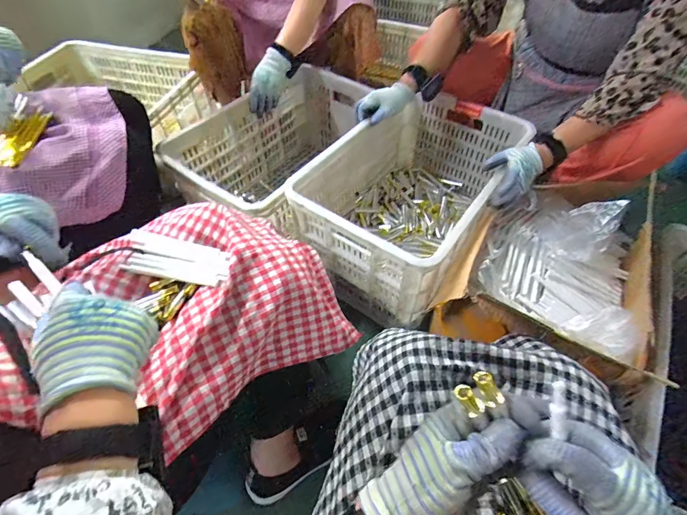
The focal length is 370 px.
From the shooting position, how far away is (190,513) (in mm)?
621

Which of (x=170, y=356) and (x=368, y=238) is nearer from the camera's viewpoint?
(x=170, y=356)

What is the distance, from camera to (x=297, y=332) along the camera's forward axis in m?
0.566

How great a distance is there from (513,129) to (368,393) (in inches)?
29.41

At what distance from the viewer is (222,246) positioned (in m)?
0.581

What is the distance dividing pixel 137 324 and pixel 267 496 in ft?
1.670

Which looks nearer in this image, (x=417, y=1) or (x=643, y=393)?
(x=643, y=393)

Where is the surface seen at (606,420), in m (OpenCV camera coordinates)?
(0.273, 0.169, 0.371)

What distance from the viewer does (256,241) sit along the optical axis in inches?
22.21

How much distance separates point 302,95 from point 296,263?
0.729 m

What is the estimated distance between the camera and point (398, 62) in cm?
132.9

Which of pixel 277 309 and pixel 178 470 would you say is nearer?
pixel 277 309

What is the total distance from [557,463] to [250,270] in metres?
0.418

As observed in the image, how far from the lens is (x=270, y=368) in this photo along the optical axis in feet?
1.849

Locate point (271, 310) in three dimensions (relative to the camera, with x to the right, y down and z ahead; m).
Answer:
(-0.103, 0.077, 0.527)

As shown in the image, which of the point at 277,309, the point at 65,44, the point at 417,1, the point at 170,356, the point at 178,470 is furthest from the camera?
the point at 417,1

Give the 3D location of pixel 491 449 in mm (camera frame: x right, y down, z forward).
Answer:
(107, 138, 259)

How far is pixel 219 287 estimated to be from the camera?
0.515 metres

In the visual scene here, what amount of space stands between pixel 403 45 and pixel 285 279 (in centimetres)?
109.5

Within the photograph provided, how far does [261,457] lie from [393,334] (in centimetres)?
35.1

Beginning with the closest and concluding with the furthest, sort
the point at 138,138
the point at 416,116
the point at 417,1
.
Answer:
the point at 138,138, the point at 416,116, the point at 417,1

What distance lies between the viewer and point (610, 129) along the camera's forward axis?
709 millimetres

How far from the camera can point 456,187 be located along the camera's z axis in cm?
108.0
